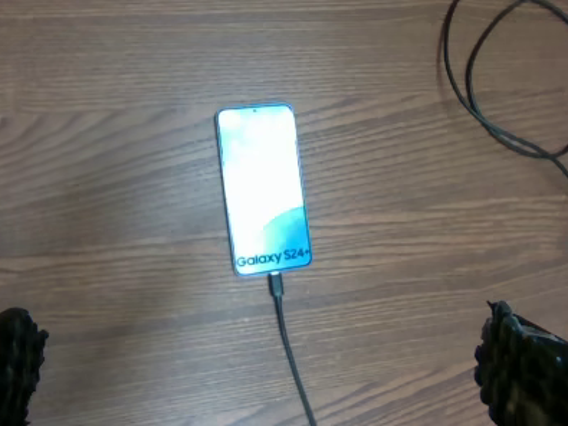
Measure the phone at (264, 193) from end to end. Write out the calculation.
Physical size: about 15.7 cm
Opposite edges: (253, 105), (274, 270)
Size in the image = sqrt((274 - 253)^2 + (270 - 105)^2) = 166 px
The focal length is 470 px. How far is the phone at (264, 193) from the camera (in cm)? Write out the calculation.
Depth = focal length * physical size / size in the image = 470 * 15.7 / 166 = 44.5 cm
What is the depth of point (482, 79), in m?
0.521
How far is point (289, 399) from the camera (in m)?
0.436
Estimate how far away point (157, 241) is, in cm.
42.4
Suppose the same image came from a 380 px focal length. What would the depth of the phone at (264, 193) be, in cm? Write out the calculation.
Depth = focal length * physical size / size in the image = 380 * 15.7 / 166 = 35.9 cm
